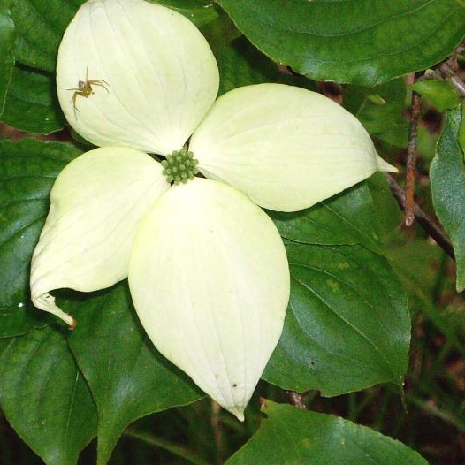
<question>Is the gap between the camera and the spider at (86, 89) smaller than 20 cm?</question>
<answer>nope</answer>
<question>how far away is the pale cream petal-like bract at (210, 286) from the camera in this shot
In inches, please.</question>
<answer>I'd say 10.8 in.</answer>
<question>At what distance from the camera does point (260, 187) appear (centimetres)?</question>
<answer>28.1 cm, roughly.</answer>
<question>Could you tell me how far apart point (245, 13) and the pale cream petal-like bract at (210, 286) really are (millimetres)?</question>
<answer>About 66 mm, straight-line.</answer>
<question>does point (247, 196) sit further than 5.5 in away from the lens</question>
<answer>yep</answer>
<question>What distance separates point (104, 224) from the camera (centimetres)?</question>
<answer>Around 27.6 cm.</answer>
